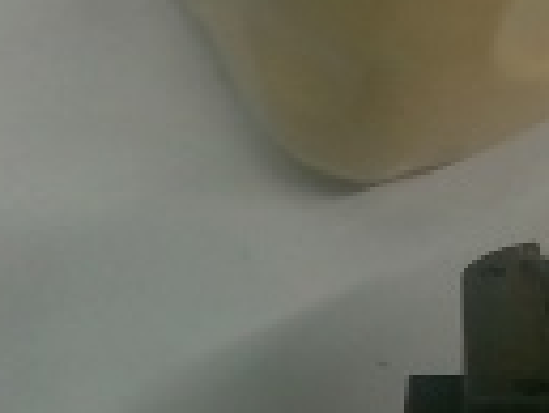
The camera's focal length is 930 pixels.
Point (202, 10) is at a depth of 15.1 cm.
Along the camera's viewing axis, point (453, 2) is 10.5 cm out.
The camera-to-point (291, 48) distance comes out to 12.2 cm.
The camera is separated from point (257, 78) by 13.8 cm.
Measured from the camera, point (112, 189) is 15.5 cm away.
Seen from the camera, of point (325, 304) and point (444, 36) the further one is point (325, 304).
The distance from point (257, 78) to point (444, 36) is 3.5 cm.
